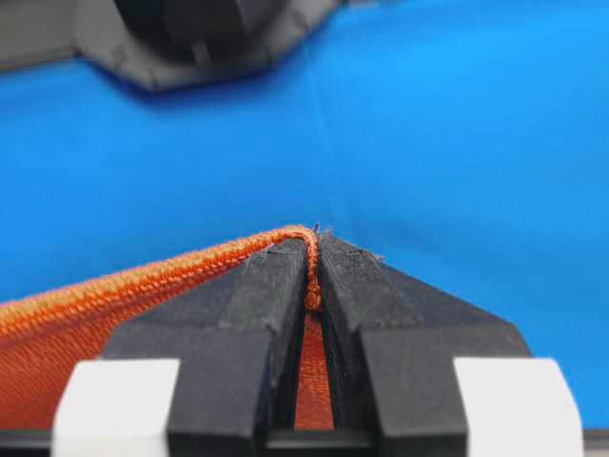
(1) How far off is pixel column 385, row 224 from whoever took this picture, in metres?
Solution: 0.331 m
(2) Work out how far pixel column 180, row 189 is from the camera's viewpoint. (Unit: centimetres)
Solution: 36.4 cm
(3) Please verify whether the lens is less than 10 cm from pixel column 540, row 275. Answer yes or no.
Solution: No
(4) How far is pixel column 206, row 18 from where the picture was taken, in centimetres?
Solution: 38.8 cm
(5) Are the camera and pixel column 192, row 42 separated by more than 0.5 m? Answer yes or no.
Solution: No
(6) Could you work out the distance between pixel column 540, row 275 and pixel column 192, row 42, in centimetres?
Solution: 26.1 cm
